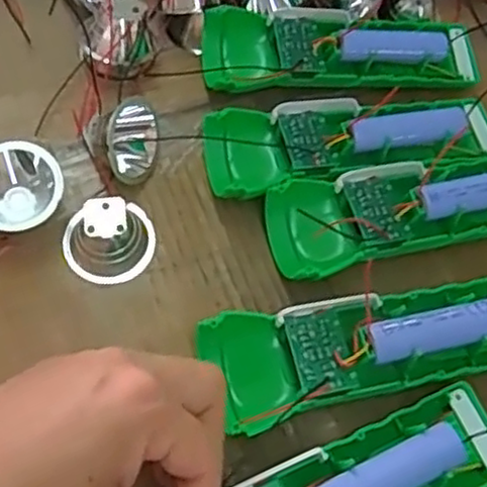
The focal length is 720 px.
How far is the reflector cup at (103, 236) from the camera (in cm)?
34.3
